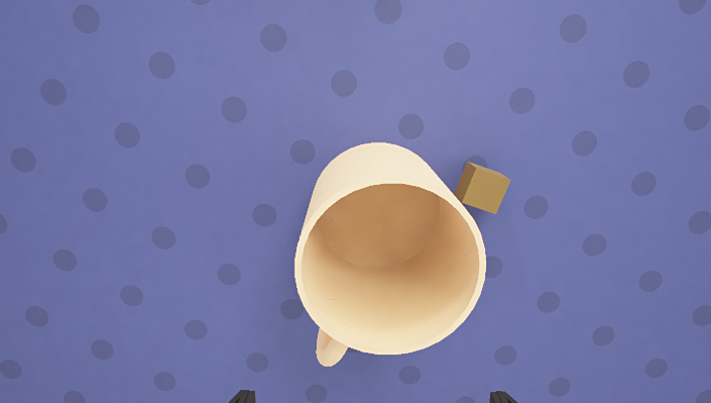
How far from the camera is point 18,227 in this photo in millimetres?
333

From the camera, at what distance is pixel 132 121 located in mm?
316

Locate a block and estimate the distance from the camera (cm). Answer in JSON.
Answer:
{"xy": [481, 188], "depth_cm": 30.7}

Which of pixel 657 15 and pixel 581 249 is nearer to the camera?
pixel 657 15

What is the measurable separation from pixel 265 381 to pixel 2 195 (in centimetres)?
22.3

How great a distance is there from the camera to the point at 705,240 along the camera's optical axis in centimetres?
34.3

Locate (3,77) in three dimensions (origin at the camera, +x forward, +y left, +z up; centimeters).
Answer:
(30.8, 22.2, 7.8)

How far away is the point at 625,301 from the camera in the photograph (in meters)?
0.354

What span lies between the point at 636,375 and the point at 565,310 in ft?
0.265

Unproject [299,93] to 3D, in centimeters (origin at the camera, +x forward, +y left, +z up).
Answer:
(31.4, 3.6, 6.9)

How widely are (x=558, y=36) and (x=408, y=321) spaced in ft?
0.648

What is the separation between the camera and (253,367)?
1.192ft

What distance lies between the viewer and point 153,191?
328 mm

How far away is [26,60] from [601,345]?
437mm

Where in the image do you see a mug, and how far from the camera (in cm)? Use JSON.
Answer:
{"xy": [385, 255], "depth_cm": 33.8}

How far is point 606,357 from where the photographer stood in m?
0.365

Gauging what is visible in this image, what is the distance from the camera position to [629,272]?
348 mm
